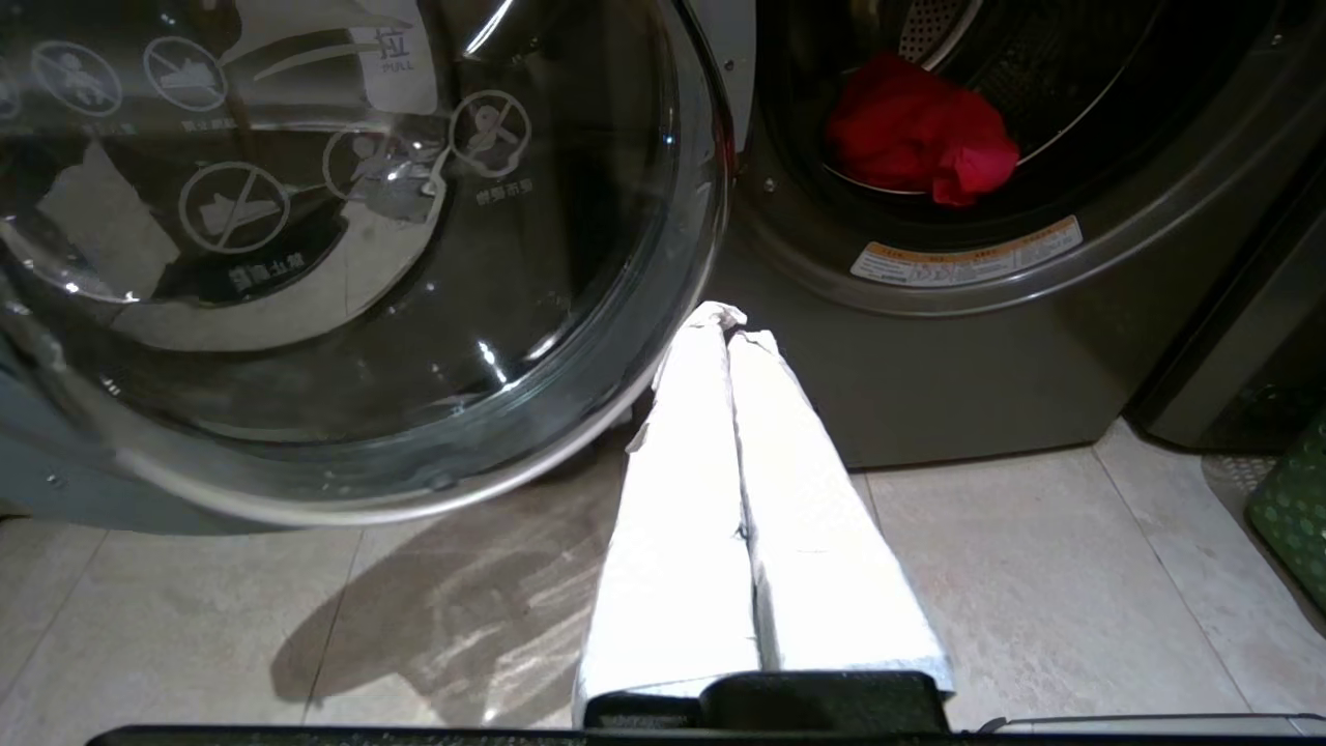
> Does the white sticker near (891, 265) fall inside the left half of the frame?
no
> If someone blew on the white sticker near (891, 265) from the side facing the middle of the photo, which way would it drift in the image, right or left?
right
